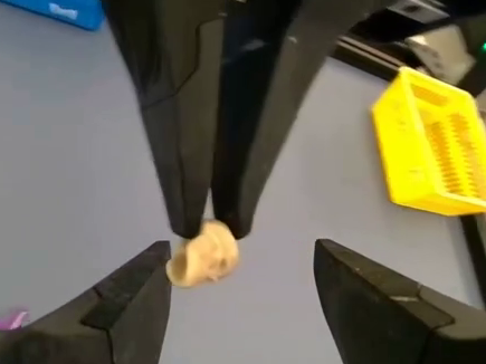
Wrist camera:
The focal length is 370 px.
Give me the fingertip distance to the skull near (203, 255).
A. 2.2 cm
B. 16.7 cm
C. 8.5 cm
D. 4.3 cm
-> A
